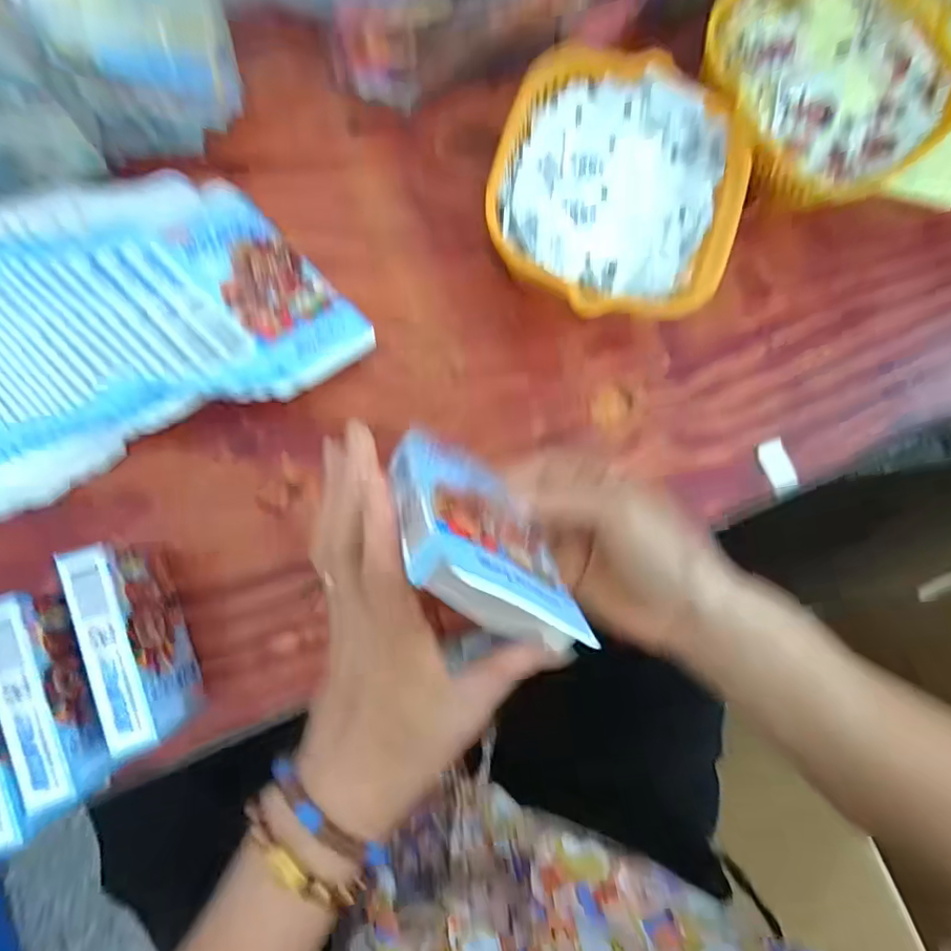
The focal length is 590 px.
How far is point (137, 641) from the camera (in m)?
0.285
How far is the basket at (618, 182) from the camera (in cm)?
35.0
